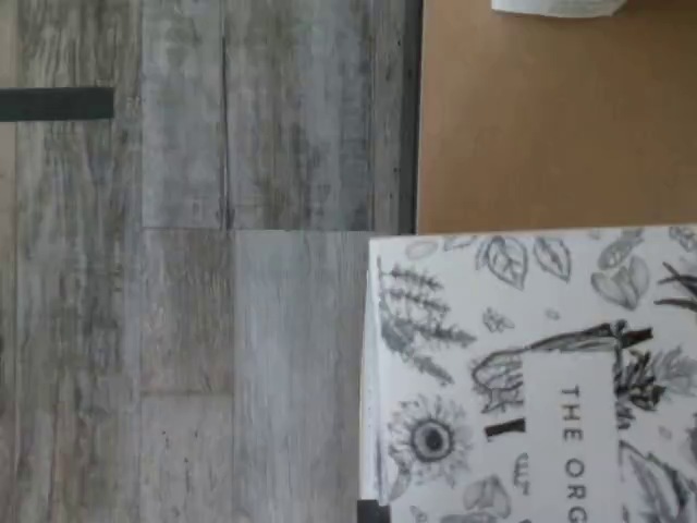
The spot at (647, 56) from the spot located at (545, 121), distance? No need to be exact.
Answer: About 57 mm apart.
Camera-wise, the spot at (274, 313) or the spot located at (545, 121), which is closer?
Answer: Pretty sure it's the spot located at (545, 121).
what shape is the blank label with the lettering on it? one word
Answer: Rectangular
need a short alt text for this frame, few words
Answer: Botanical-print box above wood-plank floor
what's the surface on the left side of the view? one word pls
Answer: Floor
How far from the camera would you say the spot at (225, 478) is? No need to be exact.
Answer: Close to 385 mm.
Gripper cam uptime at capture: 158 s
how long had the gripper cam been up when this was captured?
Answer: It had been up for 158 s.
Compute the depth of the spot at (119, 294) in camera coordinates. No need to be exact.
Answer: Approximately 381 mm.
